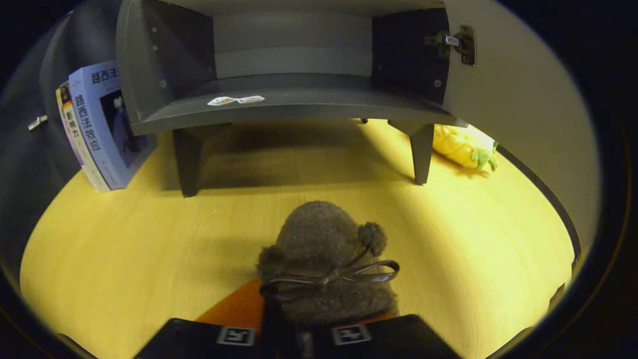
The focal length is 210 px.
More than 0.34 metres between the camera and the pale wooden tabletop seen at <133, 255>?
no
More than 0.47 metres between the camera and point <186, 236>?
no
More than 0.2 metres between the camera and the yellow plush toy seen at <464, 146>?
yes
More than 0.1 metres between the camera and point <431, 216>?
yes
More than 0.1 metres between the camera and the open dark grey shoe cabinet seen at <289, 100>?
yes
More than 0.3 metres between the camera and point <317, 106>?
no
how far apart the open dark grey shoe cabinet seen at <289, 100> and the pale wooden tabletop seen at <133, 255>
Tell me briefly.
Just about 0.257 metres.
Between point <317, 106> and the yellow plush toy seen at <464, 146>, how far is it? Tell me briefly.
Somewhere around 0.318 metres.
